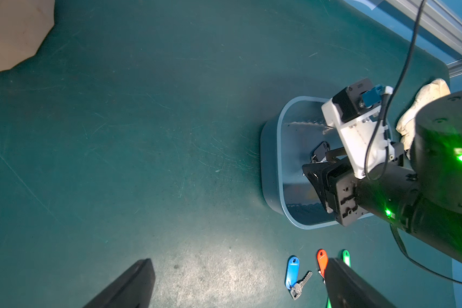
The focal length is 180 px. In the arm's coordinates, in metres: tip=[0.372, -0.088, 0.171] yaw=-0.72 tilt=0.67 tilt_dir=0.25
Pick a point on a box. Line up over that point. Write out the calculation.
Box: at (278, 140)
Going straight down, the gripper lands at: (190, 202)
Error right in the picture ≈ 0.091 m
Error up in the picture ≈ 0.073 m
Picture right, in the arm's axes = (cos(yaw), sin(yaw)) = (cos(-0.72), sin(-0.72)) = (0.752, -0.659)
Picture up, in the arm's axes = (-sin(yaw), cos(yaw)) = (0.659, 0.752)
Move = error right · picture right + error up · picture up = 0.091 · (0.752, -0.659) + 0.073 · (0.659, 0.752) = (0.117, -0.005) m
Goal = tip + move = (0.372, -0.088) + (0.117, -0.005) = (0.489, -0.093) m
Distance to move = √(0.117² + (-0.005)²) = 0.117 m
Lined up before moving (within 0.02 m)? 0.117 ≥ 0.02, so no
